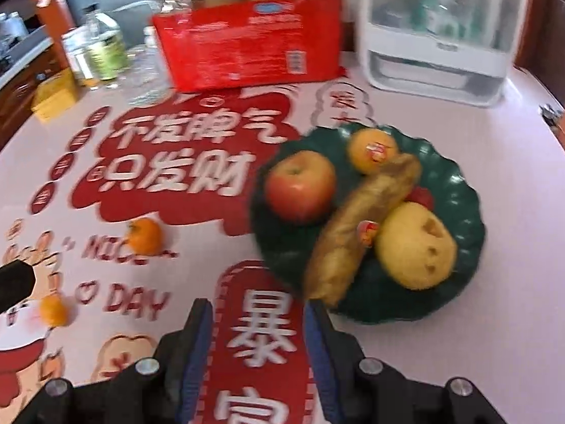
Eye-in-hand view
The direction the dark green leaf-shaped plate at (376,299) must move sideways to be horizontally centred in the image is left.
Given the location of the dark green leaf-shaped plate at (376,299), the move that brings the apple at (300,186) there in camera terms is 6.1 cm to the right, 9.4 cm down and 3.0 cm back.
